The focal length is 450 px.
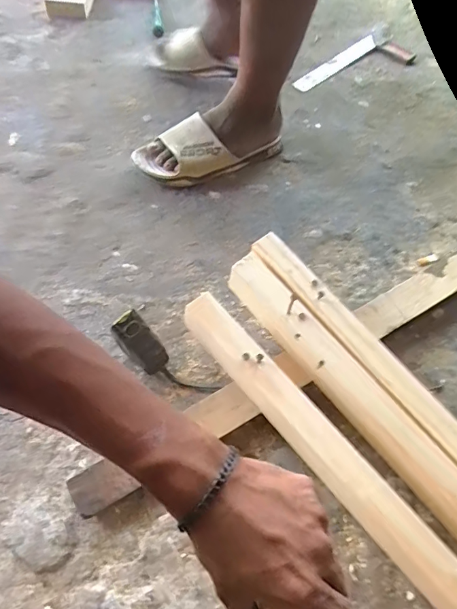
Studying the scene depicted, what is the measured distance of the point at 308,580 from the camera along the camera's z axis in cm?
26.9

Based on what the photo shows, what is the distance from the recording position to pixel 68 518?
0.493m

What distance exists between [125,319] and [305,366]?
0.224 m

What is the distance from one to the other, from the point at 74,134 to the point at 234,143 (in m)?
0.301

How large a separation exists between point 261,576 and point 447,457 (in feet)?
1.032

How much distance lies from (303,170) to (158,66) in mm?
383

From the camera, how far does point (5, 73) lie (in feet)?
2.954

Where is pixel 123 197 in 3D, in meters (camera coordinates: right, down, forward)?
(-0.179, -0.182, 0.763)

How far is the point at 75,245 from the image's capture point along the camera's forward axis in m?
0.692

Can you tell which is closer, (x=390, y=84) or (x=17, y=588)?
(x=17, y=588)

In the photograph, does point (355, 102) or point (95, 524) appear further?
point (355, 102)

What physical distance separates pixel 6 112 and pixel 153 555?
0.784m

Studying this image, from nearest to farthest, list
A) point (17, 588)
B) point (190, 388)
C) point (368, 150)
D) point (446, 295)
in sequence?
1. point (17, 588)
2. point (190, 388)
3. point (446, 295)
4. point (368, 150)

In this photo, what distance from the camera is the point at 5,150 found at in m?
0.772

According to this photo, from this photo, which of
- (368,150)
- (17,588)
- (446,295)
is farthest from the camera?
(368,150)

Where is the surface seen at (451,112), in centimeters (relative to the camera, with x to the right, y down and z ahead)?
(47.3, -40.8, 95.3)

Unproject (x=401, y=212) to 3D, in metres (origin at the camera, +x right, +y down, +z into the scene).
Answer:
(0.300, -0.160, 0.778)

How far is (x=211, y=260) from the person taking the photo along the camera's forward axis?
699mm

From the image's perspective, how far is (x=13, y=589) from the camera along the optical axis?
0.458 metres

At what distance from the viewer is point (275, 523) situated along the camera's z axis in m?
0.282

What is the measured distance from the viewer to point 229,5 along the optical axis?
864 mm

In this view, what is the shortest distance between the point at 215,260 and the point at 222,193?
0.144 m
